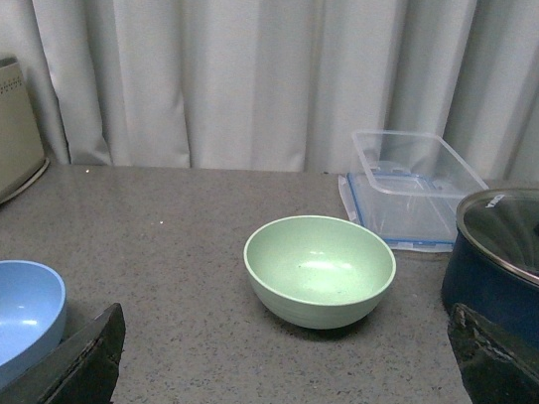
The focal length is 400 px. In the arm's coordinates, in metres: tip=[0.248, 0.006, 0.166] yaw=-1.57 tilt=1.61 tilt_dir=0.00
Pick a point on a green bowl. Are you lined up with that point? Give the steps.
Green bowl: at (320, 270)
Spot straight below the gripper: below the image
Offset right in the image ~ 0.064 m
Offset up in the image ~ 0.266 m
Image right, in the arm's axes = (cos(yaw), sin(yaw)) = (cos(-1.57), sin(-1.57)) = (0.001, -1.000)
Image up, in the arm's axes = (-sin(yaw), cos(yaw)) = (1.000, 0.001)
Move = offset right * image right + offset up * image up = 0.064 * (0.001, -1.000) + 0.266 * (1.000, 0.001) = (0.266, -0.064) m
Target = tip + move = (0.248, 0.006) + (0.266, -0.064) = (0.514, -0.058) m
Distance to move = sqrt(0.266**2 + (-0.064)**2) = 0.274 m
Lined up (within 0.02 m)? 0.274 >= 0.02, so no
